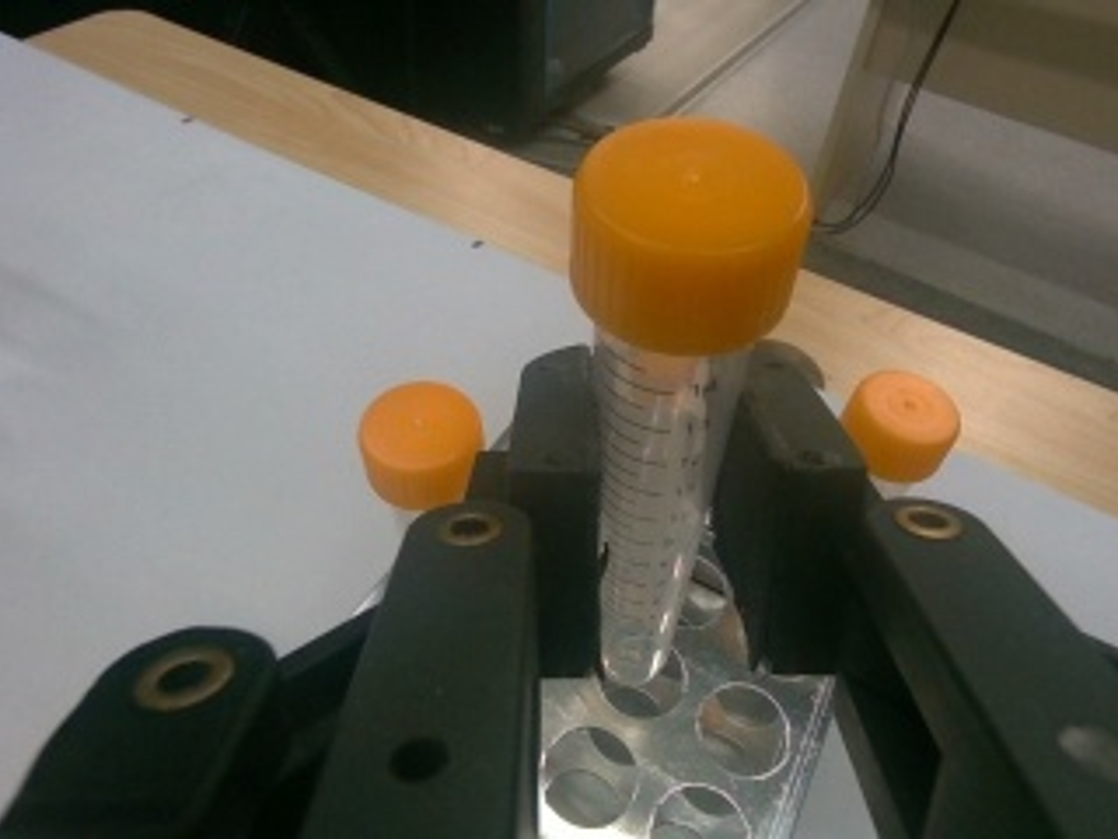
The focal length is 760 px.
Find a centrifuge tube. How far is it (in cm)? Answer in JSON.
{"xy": [690, 190], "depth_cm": 5.7}
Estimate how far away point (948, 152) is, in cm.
189.4
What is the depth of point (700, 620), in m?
0.171
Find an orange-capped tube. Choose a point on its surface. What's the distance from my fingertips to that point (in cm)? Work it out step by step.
Where the fingertips would meet: pixel (660, 463), depth ≈ 11.2 cm
Orange-capped tube: pixel (903, 417), depth ≈ 14.4 cm
Ahead = object depth − fingertip depth = 14.4 − 11.2 = 3.2 cm
Right of the fingertips ≈ 4.9 cm
Down from the fingertips ≈ -0.7 cm
Total distance = √(ahead² + right² + down²) = √(3.2² + 4.9² + (-0.7)²) = 5.9 cm
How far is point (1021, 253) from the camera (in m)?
1.633
